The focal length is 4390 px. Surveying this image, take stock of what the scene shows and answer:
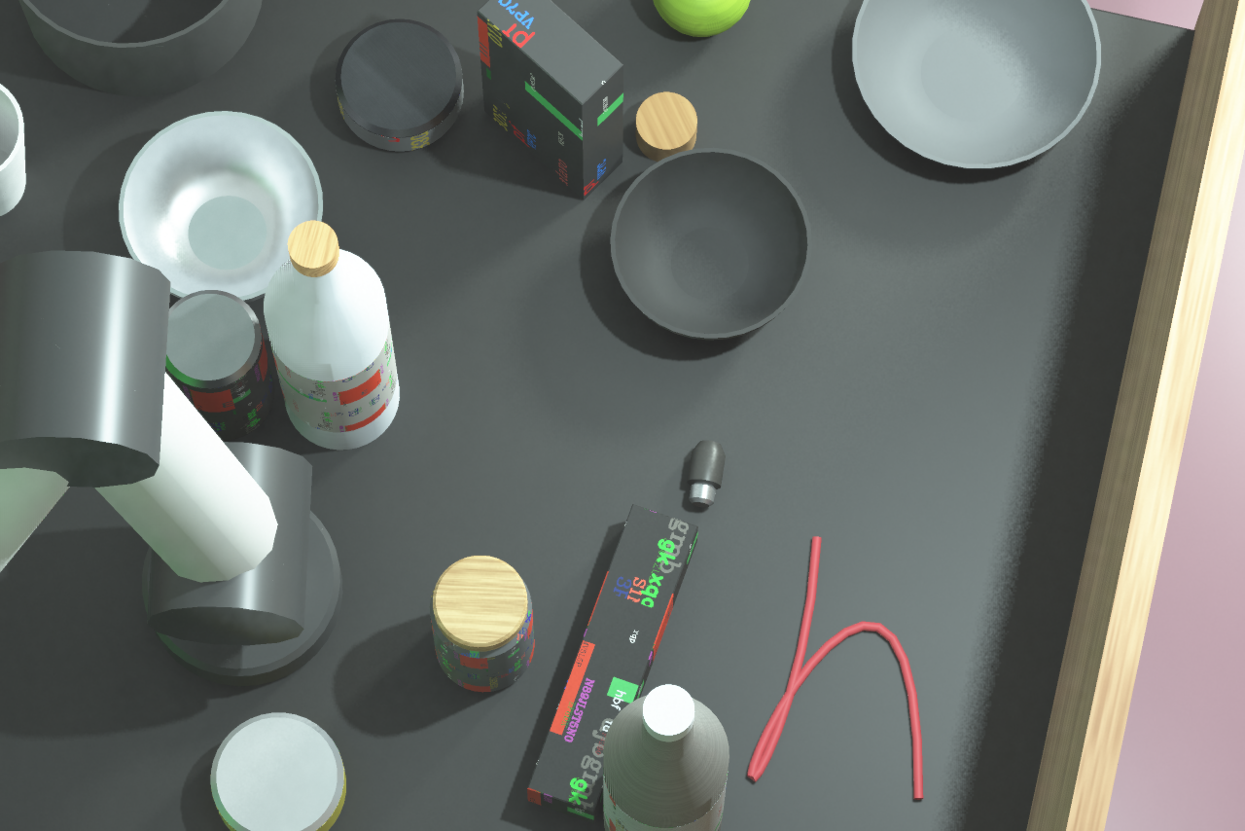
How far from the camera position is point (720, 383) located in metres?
2.908

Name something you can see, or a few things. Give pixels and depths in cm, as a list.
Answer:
- can (399, 85): 293.1 cm
- bowl (218, 202): 293.9 cm

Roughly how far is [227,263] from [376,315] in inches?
9.53

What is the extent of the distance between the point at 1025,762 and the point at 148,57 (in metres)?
0.736

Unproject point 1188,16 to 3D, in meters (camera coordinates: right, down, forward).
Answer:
(0.468, -0.330, 3.634)

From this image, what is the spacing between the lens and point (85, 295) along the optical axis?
237.7 centimetres

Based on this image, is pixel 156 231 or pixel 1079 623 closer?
pixel 1079 623

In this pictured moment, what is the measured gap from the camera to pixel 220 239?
2.932 meters

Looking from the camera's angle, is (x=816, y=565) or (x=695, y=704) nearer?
(x=695, y=704)

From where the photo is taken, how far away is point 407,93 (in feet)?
9.611

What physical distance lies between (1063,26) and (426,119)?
0.434 m

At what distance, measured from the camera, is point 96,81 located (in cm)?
295.0

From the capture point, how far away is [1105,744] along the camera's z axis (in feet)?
7.811

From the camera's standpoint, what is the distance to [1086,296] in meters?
2.926

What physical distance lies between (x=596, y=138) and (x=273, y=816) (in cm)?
48.5

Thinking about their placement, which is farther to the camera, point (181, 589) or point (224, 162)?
point (224, 162)

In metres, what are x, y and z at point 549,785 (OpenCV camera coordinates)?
(-0.047, 0.235, 2.789)

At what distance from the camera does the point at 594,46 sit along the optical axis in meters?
2.786
